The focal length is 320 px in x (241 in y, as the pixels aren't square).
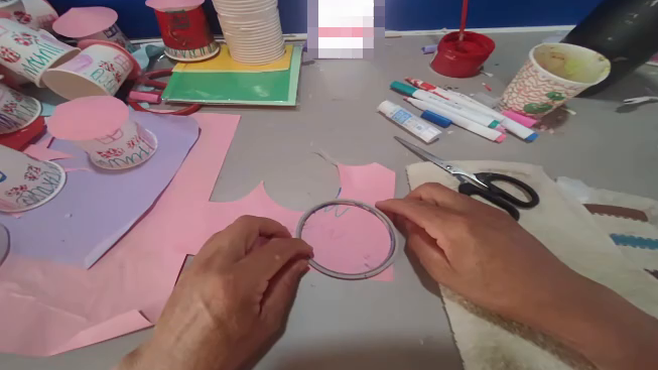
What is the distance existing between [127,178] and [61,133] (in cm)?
8.1

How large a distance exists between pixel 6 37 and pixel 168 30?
0.501 ft

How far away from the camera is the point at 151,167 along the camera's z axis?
1.016ft

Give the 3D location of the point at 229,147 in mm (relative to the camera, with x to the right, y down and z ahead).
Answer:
(-106, -52, 328)

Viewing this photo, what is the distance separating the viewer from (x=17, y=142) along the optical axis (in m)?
0.304

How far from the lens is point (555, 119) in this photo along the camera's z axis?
1.250 feet

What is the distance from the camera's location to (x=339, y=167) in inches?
12.67

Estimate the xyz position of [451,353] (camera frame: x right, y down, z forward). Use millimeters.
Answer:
(82, 152, 259)

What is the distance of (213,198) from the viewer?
299 millimetres

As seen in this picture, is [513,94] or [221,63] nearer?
[513,94]

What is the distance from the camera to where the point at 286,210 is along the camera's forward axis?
0.973 ft

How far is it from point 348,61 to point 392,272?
33.0cm

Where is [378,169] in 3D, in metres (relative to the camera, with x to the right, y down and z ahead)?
(0.048, -0.021, 0.324)

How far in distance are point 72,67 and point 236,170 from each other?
21.4 cm

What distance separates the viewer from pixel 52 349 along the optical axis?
235 millimetres

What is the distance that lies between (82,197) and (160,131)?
0.365 feet

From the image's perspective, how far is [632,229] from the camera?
1.003 ft

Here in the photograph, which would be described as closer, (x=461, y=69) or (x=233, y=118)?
(x=233, y=118)

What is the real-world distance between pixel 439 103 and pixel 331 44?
0.614 ft

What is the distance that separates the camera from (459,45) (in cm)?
38.3
